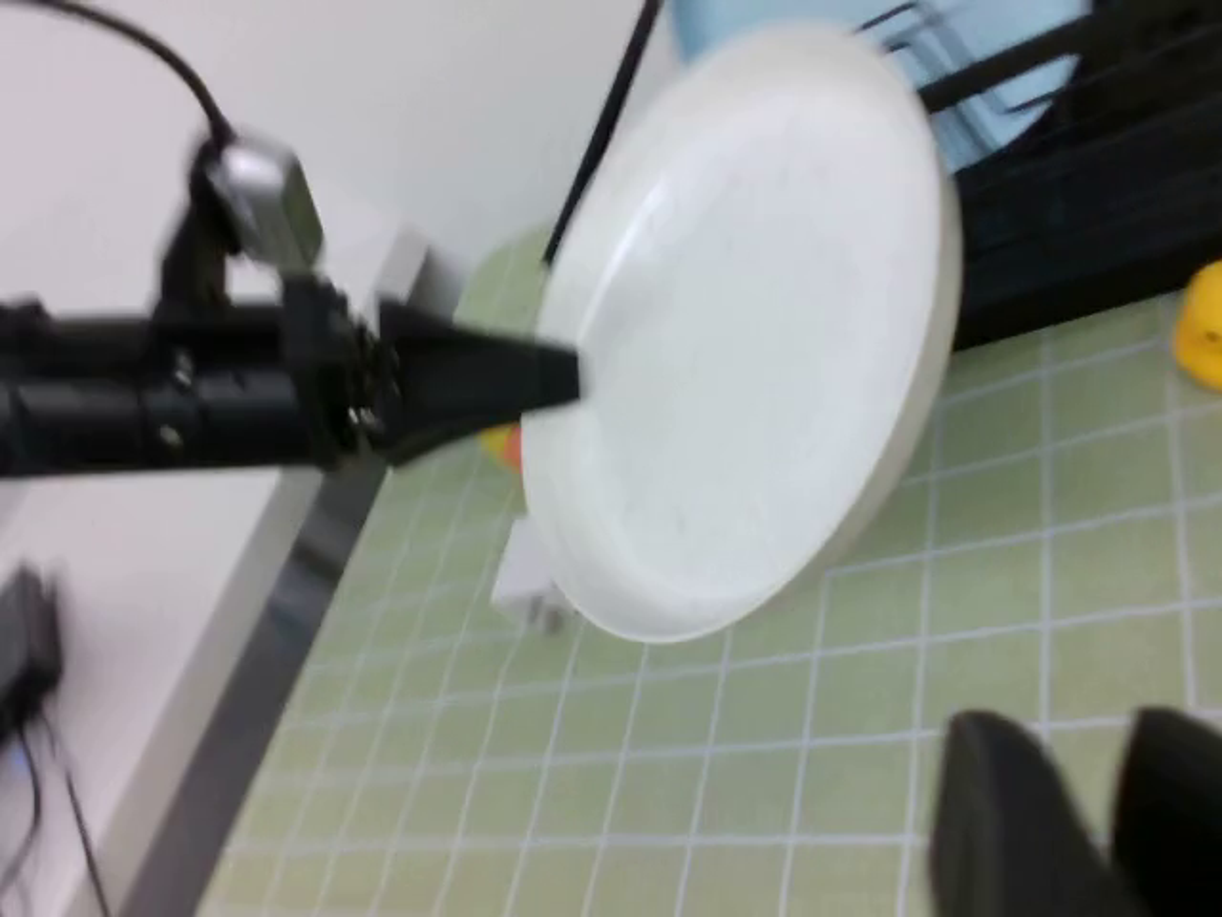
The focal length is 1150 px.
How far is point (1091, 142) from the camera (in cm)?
51.3
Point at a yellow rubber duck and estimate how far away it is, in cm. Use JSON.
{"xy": [1198, 329], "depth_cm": 41.6}
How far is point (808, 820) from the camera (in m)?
0.453
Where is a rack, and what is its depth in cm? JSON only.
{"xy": [1093, 214], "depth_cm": 48.3}
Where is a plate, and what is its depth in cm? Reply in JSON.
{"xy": [753, 287], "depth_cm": 41.0}
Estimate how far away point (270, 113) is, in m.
0.927
